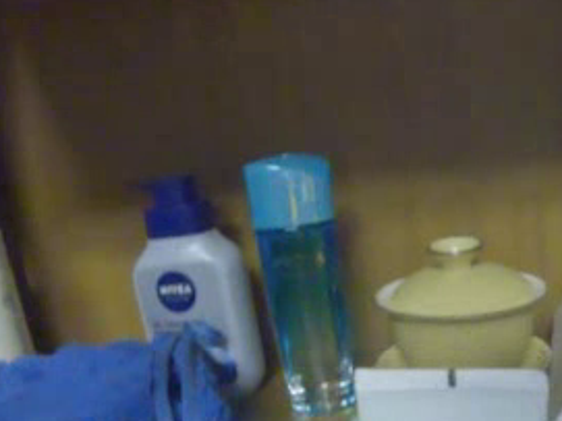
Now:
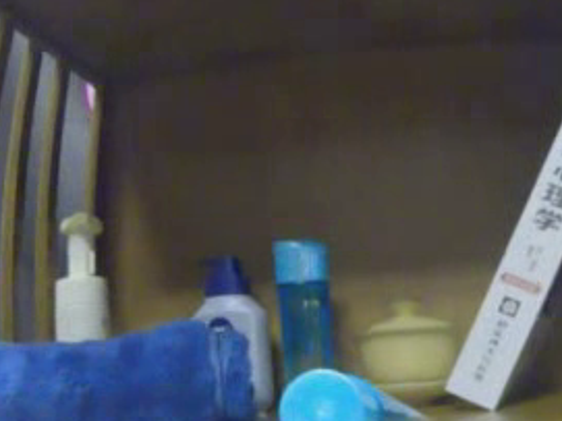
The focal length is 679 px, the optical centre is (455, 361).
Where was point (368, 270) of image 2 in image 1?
[383, 168]
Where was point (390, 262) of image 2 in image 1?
[417, 158]
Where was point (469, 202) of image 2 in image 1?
[537, 71]
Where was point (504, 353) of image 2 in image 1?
out of view
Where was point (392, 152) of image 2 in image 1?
out of view
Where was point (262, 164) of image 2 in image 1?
[215, 16]
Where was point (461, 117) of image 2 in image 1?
out of view
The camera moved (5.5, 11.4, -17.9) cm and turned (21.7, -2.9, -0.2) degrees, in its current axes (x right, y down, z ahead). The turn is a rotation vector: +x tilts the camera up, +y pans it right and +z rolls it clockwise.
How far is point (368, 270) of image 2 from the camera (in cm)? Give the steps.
Match in image 1: (383, 168)
Lens distortion: too large to triangulate
Estimated depth ≈ 57.9 cm
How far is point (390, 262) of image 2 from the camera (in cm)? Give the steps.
Match in image 1: (417, 158)
Lens distortion: too large to triangulate
Estimated depth ≈ 58.0 cm
